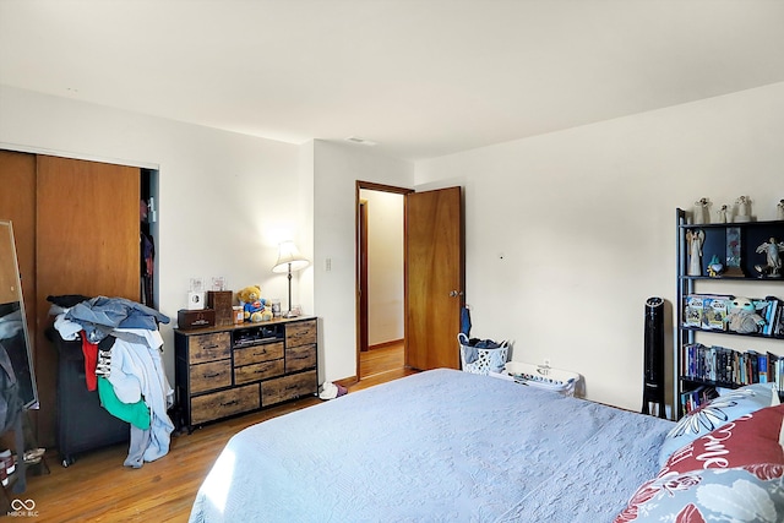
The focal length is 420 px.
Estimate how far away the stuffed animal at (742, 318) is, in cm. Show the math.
Opposite edges: (745, 297), (745, 334)
True size ≈ 24.1 cm
Apparent size = 334 - 297 = 37 px
Distance from the camera = focal length · true size / apparent size = 420 · 24.1 / 37 = 273.6 cm
